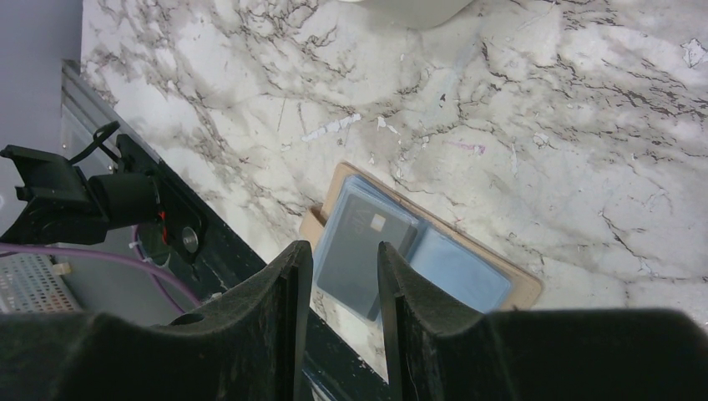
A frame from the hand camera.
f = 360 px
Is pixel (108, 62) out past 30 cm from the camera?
yep

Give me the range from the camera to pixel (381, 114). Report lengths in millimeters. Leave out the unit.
248

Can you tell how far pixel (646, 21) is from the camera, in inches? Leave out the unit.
6.4

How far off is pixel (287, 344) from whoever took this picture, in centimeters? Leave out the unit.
9.9

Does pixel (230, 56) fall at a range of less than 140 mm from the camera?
nope

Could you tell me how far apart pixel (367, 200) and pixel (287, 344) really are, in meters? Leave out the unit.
0.156

